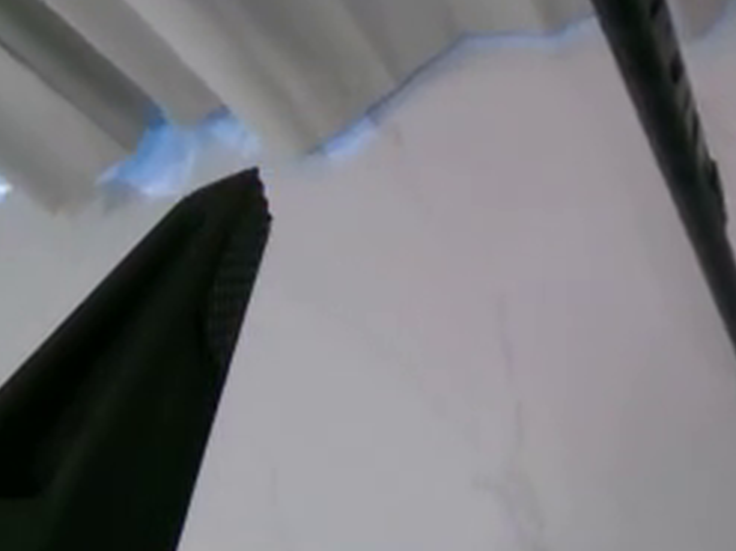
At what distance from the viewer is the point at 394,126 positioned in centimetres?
137.6

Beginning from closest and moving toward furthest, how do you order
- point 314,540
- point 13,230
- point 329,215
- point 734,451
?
point 734,451, point 314,540, point 329,215, point 13,230

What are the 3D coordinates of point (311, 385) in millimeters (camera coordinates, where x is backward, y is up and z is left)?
(-1246, -137, 65)

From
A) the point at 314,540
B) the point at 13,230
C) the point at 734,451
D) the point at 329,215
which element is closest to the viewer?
the point at 734,451

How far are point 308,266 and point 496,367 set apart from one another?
32.1 cm

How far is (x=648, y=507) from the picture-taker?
988mm

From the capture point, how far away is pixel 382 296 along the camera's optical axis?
4.130ft

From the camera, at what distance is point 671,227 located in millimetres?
1102

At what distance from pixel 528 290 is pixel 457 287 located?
95mm

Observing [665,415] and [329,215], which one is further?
[329,215]

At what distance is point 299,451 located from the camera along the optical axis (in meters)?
1.211

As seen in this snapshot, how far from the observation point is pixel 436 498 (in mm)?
1103

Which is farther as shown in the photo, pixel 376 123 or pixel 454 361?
pixel 376 123

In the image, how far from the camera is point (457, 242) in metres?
1.244

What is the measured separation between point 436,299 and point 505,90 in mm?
317

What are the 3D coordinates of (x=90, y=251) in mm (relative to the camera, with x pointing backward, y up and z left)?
(-1511, 36, 394)

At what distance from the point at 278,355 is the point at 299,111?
0.331 meters

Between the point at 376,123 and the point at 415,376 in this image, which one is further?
the point at 376,123

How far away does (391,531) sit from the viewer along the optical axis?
111.2 cm

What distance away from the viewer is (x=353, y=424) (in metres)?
1.195

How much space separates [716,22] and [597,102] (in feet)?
0.629

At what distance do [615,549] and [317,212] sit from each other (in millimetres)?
621

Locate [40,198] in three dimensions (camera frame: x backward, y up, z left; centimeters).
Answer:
(-150.0, 11.3, 46.1)
